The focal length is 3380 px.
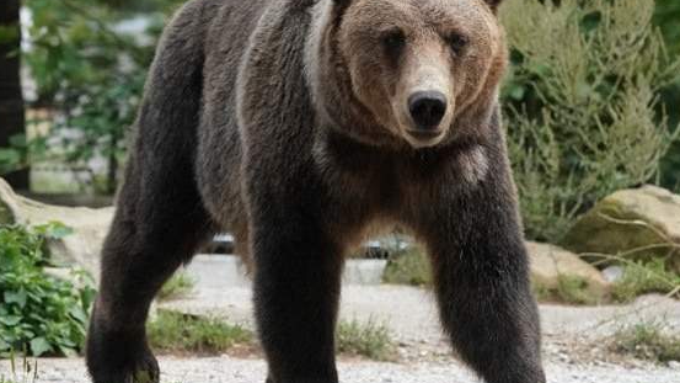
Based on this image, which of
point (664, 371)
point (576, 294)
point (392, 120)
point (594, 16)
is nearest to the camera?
point (392, 120)

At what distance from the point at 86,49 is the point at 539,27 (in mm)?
7927

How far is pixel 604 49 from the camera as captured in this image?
66.4 feet

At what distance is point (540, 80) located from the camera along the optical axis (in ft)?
72.9

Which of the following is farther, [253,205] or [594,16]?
[594,16]

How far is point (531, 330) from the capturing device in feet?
34.8

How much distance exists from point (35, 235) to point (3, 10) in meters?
11.5

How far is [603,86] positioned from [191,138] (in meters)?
9.69

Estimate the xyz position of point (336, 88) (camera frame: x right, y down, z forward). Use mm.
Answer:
(-11, -314, 10273)

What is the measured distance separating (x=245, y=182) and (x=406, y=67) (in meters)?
1.53

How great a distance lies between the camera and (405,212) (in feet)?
35.2

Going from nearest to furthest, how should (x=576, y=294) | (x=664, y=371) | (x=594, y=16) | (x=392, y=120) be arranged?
1. (x=392, y=120)
2. (x=664, y=371)
3. (x=576, y=294)
4. (x=594, y=16)

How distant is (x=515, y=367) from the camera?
10.4 meters

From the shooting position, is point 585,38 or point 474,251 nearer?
point 474,251

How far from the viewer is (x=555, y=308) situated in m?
18.6

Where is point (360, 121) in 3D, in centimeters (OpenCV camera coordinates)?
(6, -21, 1023)

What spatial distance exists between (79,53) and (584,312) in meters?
7.53

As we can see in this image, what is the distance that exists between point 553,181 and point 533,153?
2.35 feet

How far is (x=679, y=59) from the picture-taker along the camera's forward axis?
1969 centimetres

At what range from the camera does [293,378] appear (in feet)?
35.5

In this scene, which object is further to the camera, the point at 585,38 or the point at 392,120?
the point at 585,38

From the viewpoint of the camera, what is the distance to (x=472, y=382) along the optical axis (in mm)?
15354

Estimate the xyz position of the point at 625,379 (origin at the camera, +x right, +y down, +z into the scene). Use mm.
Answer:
(1303, 859, 15440)
